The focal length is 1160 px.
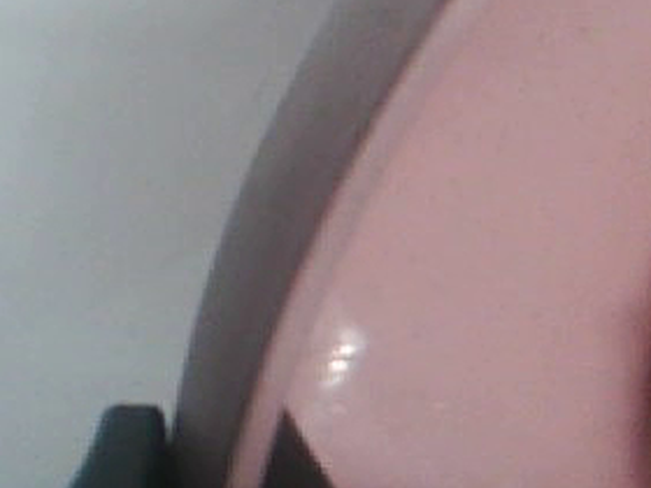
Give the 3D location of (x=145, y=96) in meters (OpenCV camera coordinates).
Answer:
(-0.033, -0.027, 0.208)

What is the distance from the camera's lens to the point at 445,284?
0.407 ft

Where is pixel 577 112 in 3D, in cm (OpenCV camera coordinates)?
(2.6, -1.4, 12.5)

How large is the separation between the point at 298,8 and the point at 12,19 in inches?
2.31

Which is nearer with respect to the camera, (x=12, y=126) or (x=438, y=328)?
(x=438, y=328)

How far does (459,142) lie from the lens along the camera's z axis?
11.9cm

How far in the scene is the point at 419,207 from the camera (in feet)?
0.391

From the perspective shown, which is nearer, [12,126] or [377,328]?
[377,328]

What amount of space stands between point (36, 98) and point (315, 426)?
10.0 cm

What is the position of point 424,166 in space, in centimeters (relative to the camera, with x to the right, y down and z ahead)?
(1.0, -0.8, 11.8)

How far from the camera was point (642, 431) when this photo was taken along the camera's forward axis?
0.147 meters

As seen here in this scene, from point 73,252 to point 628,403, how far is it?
10.8cm

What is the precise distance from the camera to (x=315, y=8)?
22.3 centimetres

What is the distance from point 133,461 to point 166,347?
13.5 cm

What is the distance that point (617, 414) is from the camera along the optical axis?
0.472 feet

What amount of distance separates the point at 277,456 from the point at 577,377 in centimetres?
4.7

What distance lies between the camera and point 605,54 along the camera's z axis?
124 mm

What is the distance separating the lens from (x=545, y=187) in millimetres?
127

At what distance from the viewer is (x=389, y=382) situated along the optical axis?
0.404ft

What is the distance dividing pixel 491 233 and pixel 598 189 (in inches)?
0.58
